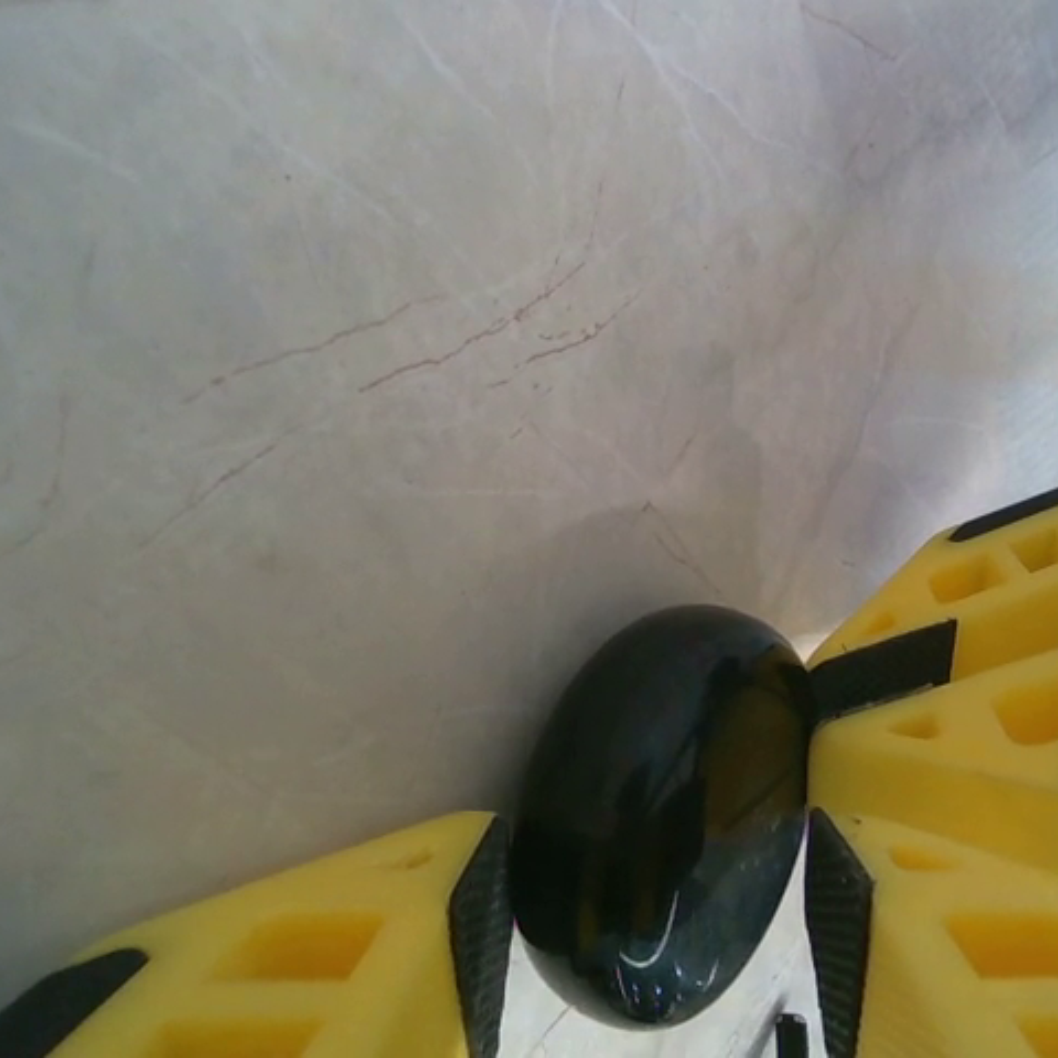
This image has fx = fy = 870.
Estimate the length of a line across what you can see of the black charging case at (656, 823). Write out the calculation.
Real size: about 4.5 cm
Opposite edges: (589, 992), (741, 614)
Size in the image = sqrt((741 - 589)^2 + (992 - 614)^2) = 407 px
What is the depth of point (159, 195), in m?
0.06
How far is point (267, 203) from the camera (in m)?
0.07
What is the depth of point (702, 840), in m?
0.09
